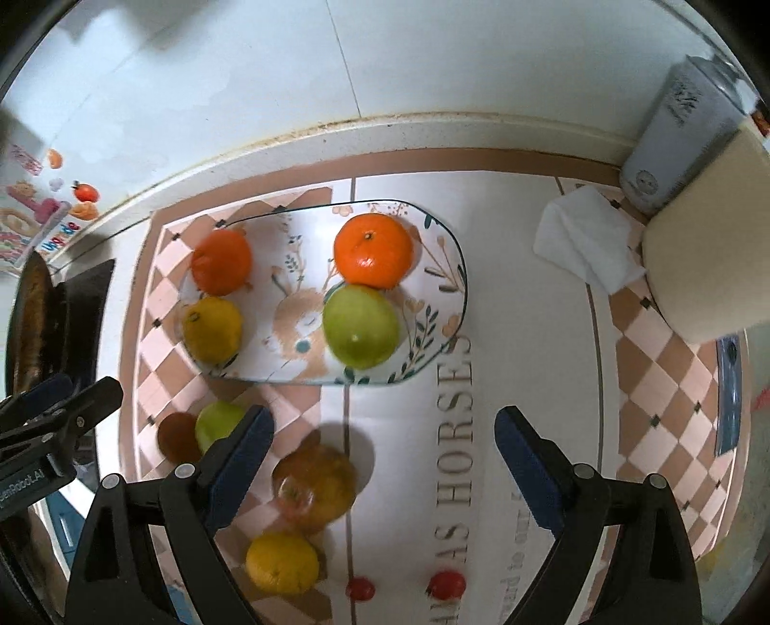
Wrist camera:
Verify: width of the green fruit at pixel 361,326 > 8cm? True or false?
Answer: False
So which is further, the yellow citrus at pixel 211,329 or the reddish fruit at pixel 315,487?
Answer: The yellow citrus
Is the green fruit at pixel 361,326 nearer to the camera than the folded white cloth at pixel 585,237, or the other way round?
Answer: The green fruit
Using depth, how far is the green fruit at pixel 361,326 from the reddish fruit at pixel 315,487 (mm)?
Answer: ~115mm
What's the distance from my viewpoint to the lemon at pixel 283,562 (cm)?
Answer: ~16.6cm
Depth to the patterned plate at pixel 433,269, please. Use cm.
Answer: ~24.2cm
